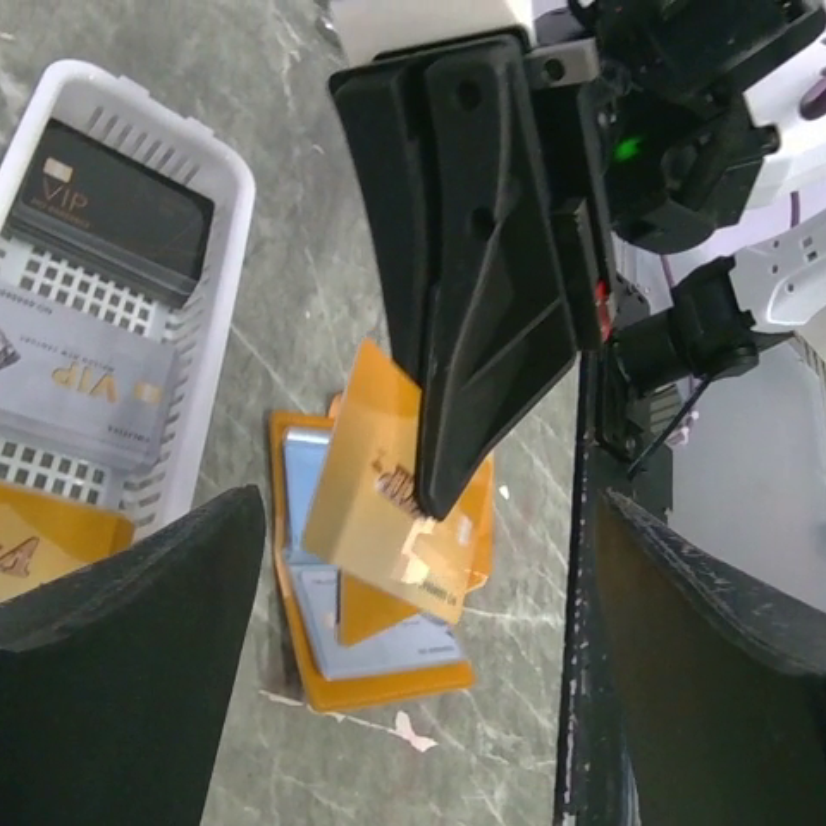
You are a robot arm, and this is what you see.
- Looking at the image, how far left or right of the fingertips is the white basket @ (90, 98) (millimeters)?
- Left 169mm
- Quick sanity check: is the orange-gold credit card @ (405, 551) closer than 70mm to the end effector tips? (Y/N)
- Y
- Say the depth of the white basket @ (90, 98). In millimeters, please.
- 349mm
